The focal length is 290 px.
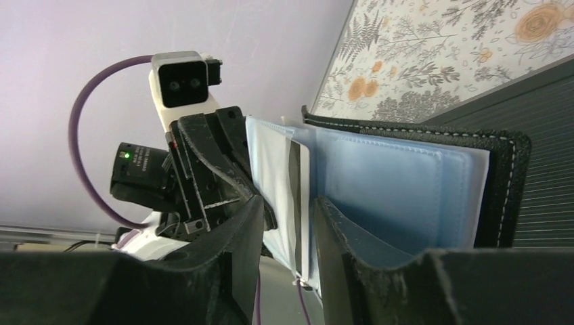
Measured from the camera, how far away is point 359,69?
54.8 cm

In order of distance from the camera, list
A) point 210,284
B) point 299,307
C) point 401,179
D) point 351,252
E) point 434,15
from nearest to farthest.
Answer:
point 210,284 < point 351,252 < point 401,179 < point 434,15 < point 299,307

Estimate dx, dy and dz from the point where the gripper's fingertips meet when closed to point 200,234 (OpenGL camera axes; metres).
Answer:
(-0.075, -0.041, -0.101)

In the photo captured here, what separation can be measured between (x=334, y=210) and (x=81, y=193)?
734 mm

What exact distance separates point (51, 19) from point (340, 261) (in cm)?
69.9

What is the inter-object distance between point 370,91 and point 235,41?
332 millimetres

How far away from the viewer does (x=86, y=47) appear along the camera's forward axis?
559 millimetres

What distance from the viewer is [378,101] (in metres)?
0.480

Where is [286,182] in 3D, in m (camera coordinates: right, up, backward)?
(-0.002, -0.009, -0.160)

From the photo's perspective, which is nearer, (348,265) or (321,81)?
(348,265)

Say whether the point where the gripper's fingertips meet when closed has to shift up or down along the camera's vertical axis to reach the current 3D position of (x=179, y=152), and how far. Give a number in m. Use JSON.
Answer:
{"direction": "up", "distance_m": 0.030}

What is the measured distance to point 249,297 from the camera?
10.0 cm

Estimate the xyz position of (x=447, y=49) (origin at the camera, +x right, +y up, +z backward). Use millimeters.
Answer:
(207, 153, -382)

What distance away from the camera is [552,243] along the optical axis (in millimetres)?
168

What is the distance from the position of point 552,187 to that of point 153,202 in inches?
13.27

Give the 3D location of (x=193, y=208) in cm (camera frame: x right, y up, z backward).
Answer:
(-8.2, -3.7, -24.9)

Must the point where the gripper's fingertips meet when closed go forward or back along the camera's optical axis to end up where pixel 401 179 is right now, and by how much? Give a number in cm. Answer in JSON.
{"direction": "back", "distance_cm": 3.9}

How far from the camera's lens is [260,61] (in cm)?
68.4

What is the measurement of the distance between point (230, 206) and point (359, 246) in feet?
0.530

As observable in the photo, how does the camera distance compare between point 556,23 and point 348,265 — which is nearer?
point 348,265

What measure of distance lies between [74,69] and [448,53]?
0.658 meters

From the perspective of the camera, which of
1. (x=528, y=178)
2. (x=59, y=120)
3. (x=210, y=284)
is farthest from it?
(x=59, y=120)

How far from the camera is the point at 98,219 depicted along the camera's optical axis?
0.696 meters

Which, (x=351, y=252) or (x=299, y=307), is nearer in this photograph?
(x=351, y=252)

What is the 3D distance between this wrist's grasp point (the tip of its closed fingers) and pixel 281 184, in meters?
0.019

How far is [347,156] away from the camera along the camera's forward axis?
130mm

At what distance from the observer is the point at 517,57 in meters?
0.304
